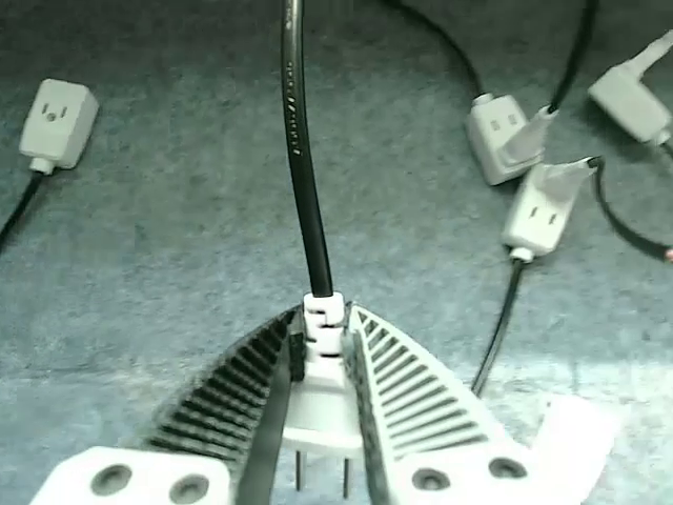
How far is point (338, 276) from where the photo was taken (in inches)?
11.28

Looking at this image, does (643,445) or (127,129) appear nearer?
(643,445)

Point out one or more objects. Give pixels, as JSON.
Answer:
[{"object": "white two-prong plug", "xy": [321, 404]}]

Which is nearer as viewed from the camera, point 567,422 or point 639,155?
point 567,422

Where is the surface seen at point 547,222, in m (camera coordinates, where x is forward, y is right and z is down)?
(0.277, 0.122, -0.018)

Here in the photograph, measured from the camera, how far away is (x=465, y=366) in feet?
0.90

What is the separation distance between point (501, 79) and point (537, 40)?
1.62 inches

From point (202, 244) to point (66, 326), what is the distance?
89mm

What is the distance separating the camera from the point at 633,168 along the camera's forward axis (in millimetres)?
308

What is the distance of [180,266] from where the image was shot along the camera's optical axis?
286 mm

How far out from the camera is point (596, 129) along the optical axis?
31.4 centimetres

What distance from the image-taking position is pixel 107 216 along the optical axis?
293 mm

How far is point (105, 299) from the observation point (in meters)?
0.28

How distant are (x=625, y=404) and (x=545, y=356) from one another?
5.1 centimetres

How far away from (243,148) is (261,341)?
21.7 centimetres

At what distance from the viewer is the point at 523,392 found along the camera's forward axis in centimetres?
27.2

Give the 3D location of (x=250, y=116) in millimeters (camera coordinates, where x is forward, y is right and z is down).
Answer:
(311, -57, -89)
